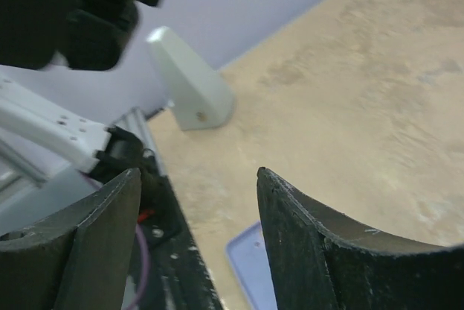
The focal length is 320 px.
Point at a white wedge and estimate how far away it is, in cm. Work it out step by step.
Position in the image: (186, 83)
Opposite edges: (173, 30), (212, 128)
Apparent span = √((212 - 173)² + (128 - 30)²) = 105 px
Real span ≈ 19.3 cm
Depth = focal length · real span / apparent span = 320 · 19.3 / 105 = 58.8 cm
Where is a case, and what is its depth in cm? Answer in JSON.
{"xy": [247, 265], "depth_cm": 41.5}
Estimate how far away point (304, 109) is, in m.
0.549
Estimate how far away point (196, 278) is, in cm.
43.7
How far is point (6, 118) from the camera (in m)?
0.424
